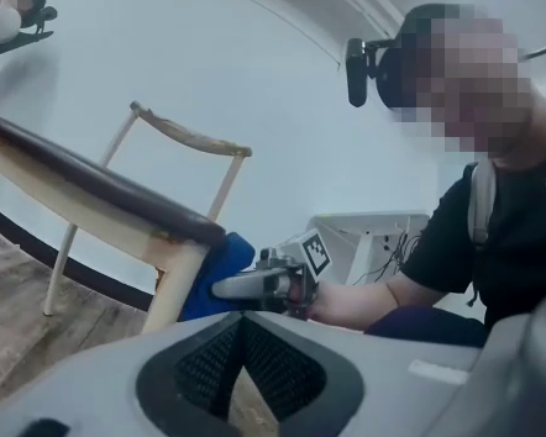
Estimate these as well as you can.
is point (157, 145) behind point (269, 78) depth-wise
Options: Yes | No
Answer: No
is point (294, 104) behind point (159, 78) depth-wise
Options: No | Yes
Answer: Yes
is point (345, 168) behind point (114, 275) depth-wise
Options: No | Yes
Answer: Yes
